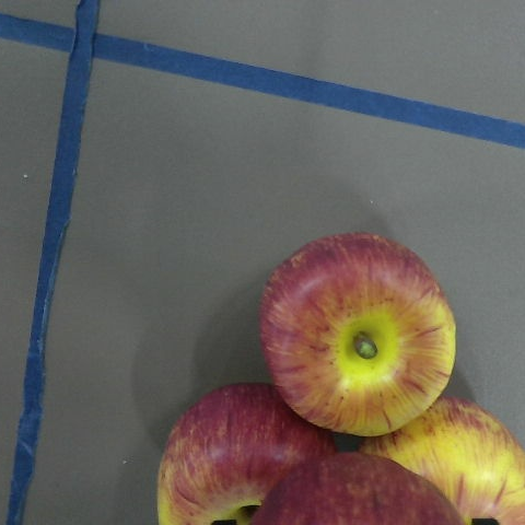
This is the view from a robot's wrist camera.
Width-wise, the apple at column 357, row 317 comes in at 6.4 centimeters.
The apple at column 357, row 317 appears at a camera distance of 16.3 centimeters.
